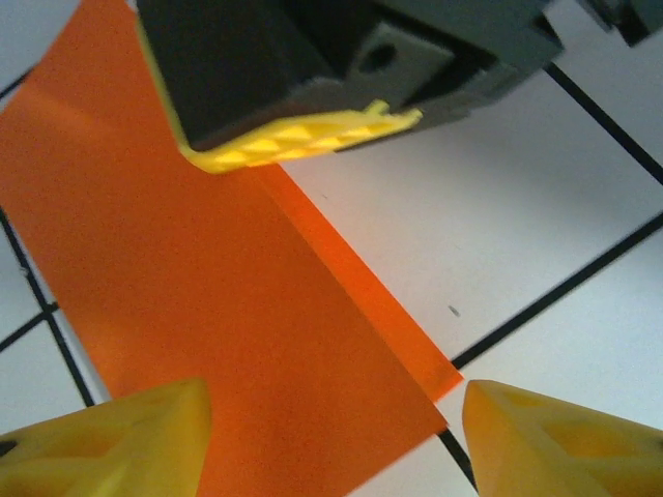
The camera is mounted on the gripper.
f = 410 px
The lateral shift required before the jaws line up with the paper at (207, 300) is 1.8 in left.
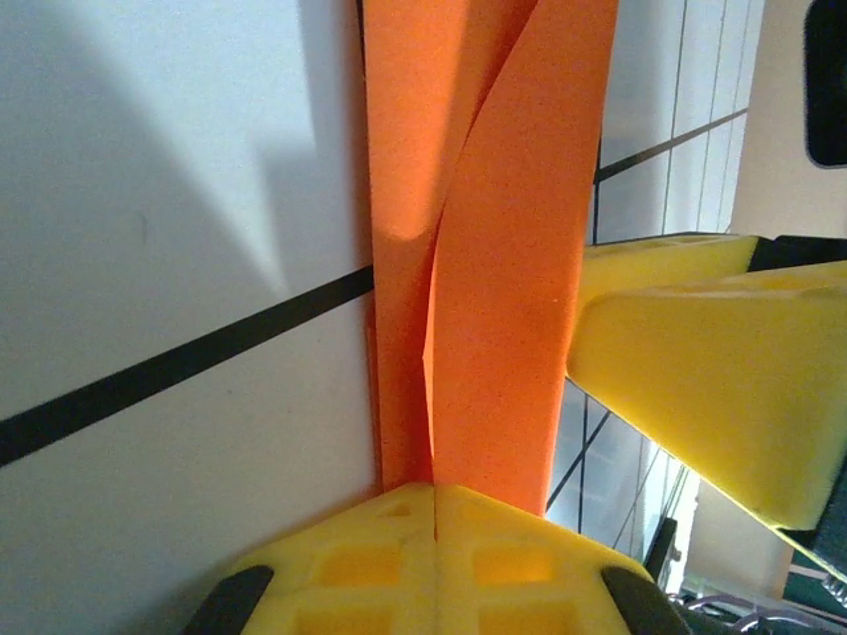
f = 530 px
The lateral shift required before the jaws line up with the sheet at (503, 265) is 0.5 in right.
